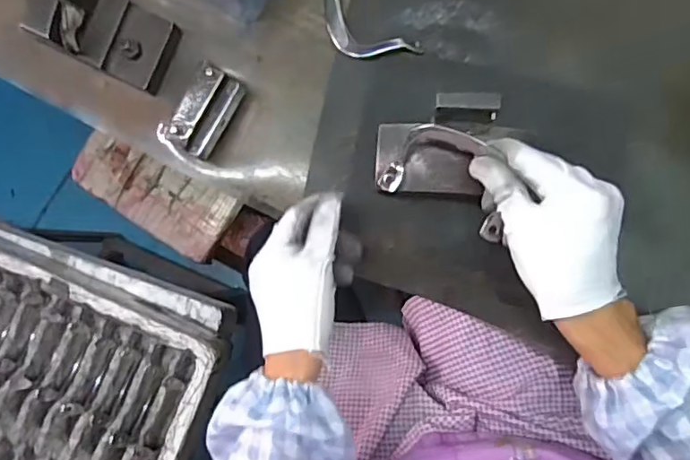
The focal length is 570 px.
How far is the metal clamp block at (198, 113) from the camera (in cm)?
47.7
